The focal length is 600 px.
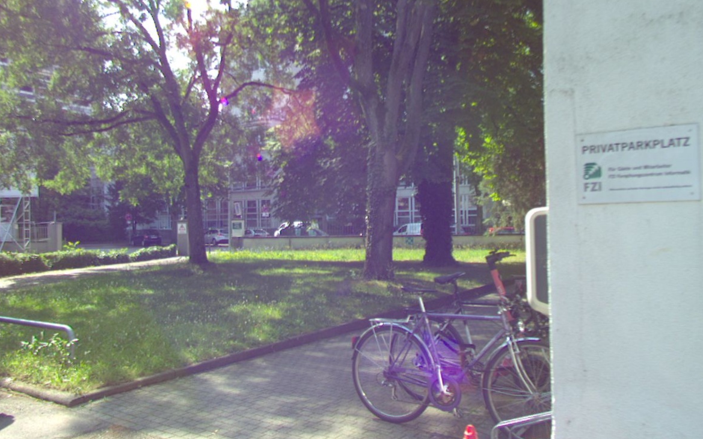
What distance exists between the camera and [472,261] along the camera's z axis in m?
18.3

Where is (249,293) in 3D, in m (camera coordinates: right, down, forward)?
(-1.96, 1.37, 11.33)

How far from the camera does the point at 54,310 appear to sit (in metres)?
9.71

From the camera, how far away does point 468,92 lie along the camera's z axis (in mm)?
15096

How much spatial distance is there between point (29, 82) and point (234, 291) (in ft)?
38.2

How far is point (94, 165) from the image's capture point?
21106 mm

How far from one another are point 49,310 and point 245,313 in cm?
337

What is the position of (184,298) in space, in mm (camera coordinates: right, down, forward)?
(-3042, 1404, 10750)

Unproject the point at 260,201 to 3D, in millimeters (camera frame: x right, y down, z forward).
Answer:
(-9883, -1861, 63836)

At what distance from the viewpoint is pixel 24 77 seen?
17.7 m

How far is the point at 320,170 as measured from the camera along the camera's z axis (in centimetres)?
2136

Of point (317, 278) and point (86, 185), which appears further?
point (86, 185)

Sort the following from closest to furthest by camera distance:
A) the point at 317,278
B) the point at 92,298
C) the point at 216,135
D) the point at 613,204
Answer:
1. the point at 92,298
2. the point at 317,278
3. the point at 216,135
4. the point at 613,204

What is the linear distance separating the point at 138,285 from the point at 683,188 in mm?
13454

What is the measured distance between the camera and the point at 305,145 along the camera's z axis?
66.4 ft

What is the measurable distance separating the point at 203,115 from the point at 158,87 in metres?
2.07

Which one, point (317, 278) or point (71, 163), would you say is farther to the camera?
point (71, 163)

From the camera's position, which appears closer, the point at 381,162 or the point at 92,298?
the point at 92,298

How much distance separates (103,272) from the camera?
19.0 metres

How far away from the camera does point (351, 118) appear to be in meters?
18.7

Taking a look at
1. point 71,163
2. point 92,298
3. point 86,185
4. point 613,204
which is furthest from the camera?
point 613,204

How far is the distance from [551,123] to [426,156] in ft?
28.4

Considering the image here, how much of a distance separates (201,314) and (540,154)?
18428 mm
